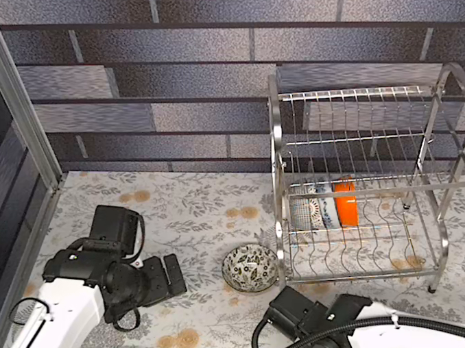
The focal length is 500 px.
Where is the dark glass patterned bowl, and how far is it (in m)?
(302, 207), 1.006 m
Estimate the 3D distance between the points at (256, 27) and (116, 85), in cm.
33.3
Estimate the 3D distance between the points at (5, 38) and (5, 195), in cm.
32.1
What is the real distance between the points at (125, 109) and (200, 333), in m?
0.533
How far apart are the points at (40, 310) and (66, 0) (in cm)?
66.4
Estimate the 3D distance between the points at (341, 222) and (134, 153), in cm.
54.5
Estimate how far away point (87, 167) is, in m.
1.256
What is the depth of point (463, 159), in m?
0.817
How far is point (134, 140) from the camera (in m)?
1.197
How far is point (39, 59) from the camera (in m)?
1.024
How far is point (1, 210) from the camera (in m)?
1.050
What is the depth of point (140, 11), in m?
0.951
